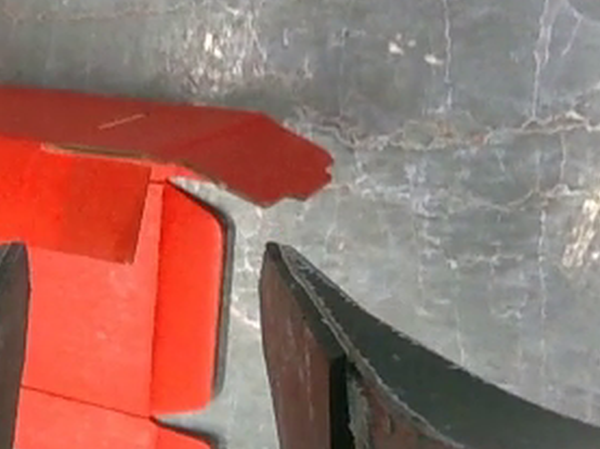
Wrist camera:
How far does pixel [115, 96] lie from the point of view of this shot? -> About 25.8 cm
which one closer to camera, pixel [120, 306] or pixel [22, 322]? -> Pixel [22, 322]
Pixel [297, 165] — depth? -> About 23.4 cm
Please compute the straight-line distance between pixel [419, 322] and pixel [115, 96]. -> About 11.2 cm
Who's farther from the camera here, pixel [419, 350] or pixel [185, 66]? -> Pixel [185, 66]
